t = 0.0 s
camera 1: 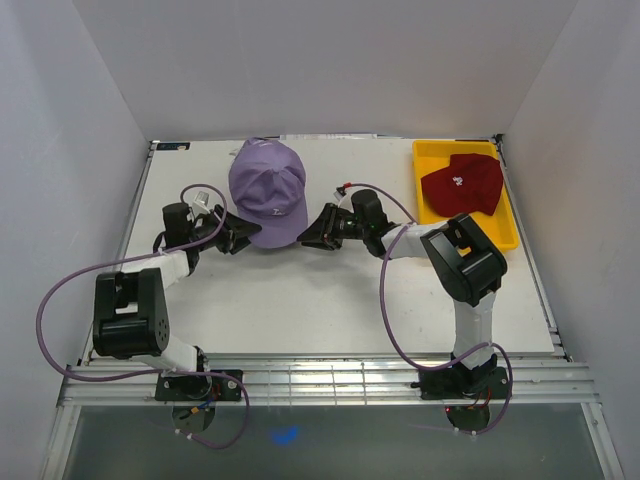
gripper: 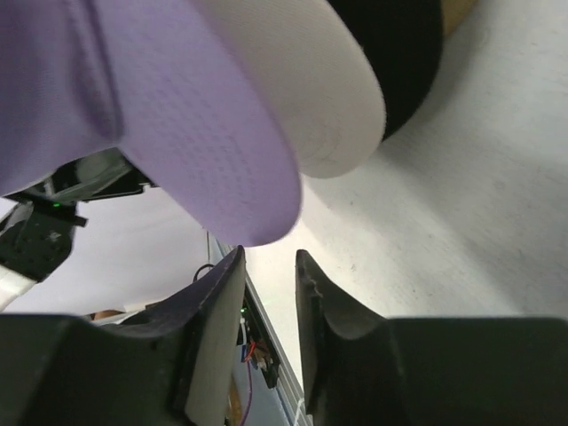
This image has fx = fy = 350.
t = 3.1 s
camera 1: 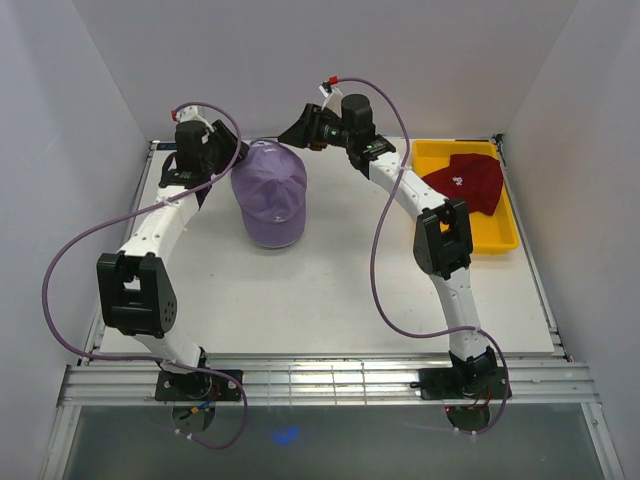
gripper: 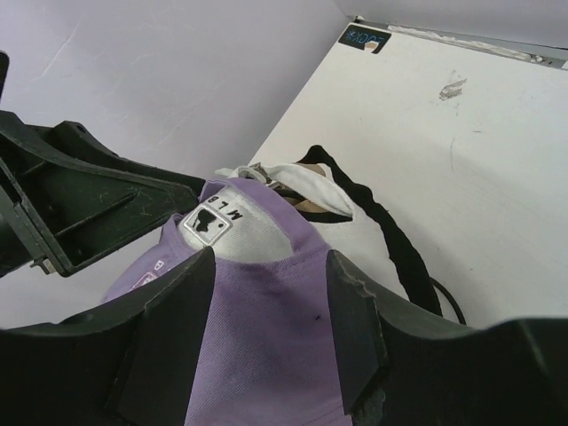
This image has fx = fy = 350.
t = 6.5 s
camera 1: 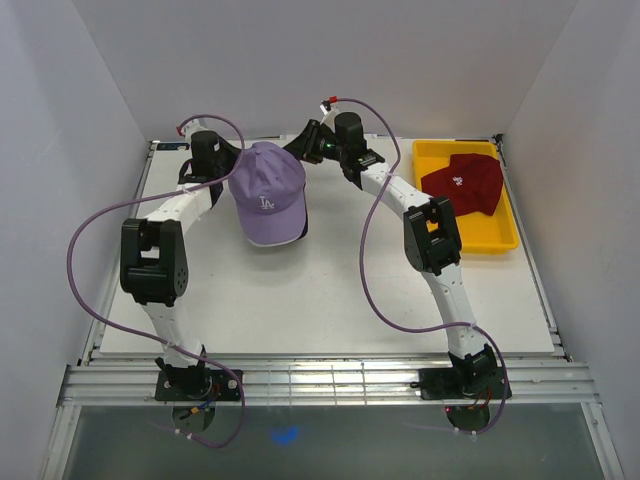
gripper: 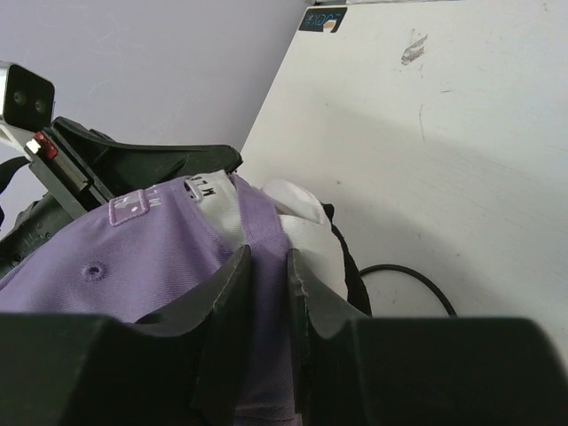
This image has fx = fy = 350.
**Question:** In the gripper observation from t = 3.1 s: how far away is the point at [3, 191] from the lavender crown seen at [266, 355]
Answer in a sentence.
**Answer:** In the real scene, the lavender crown seen at [266, 355] and the point at [3, 191] are separated by 170mm, point to point.

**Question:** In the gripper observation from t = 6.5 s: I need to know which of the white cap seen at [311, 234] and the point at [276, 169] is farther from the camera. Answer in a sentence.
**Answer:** Given the white cap seen at [311, 234] and the point at [276, 169], the farther one from the lens is the point at [276, 169].

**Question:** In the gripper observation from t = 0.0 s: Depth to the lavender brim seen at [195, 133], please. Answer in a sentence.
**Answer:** The distance between the lens and the lavender brim seen at [195, 133] is 109mm.

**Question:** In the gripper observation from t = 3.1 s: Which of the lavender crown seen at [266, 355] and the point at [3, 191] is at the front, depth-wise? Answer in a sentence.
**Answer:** Of the lavender crown seen at [266, 355] and the point at [3, 191], the camera is closer to the lavender crown seen at [266, 355].

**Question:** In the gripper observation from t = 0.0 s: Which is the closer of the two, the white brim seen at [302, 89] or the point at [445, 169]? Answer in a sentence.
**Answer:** The white brim seen at [302, 89] and the point at [445, 169] differ in depth, and the closer of them is the white brim seen at [302, 89].

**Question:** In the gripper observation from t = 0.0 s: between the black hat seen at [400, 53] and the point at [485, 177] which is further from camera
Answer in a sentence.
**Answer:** From the camera's viewpoint, the farther of the black hat seen at [400, 53] and the point at [485, 177] is the point at [485, 177].

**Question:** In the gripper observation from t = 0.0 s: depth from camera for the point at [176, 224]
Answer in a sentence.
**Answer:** The z-distance from the camera to the point at [176, 224] is 772mm.

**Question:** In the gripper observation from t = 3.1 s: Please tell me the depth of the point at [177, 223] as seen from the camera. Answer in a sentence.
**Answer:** Seen from the camera, the point at [177, 223] lies at a depth of 199mm.

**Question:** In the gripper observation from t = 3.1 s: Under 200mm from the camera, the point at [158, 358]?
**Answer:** yep

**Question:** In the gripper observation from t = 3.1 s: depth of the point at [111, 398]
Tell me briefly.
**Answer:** The point at [111, 398] is at a depth of 65mm.

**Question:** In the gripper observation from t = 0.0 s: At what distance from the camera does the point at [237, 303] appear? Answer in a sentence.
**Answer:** The photo places the point at [237, 303] at a depth of 123mm.

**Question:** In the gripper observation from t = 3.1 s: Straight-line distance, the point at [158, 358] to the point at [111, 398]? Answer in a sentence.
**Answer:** The Euclidean distance from the point at [158, 358] to the point at [111, 398] measures 20mm.

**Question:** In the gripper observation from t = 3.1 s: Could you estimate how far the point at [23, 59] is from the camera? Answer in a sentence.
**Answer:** Along the camera's viewing axis, the point at [23, 59] is 469mm out.

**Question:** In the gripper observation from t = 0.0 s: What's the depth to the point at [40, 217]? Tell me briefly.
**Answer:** The scene depth at the point at [40, 217] is 325mm.

